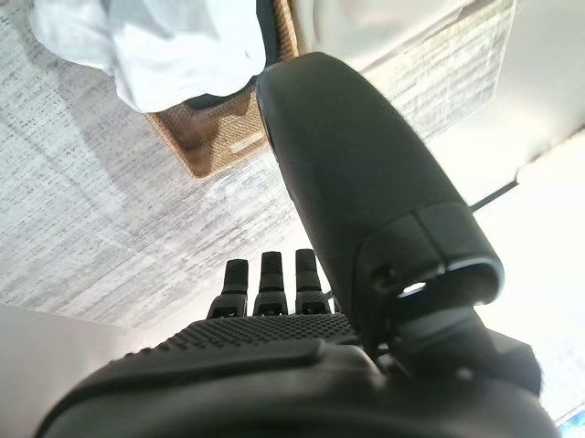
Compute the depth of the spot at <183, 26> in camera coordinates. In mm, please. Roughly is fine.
272mm

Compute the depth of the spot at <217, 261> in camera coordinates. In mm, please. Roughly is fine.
1159mm

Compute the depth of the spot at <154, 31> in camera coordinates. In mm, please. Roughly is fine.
265mm

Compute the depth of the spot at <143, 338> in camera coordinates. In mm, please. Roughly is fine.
1213mm

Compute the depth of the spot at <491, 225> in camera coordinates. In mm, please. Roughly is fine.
1928mm

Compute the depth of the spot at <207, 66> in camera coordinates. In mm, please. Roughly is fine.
308mm

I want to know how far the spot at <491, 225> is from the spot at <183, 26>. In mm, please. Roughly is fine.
2289mm

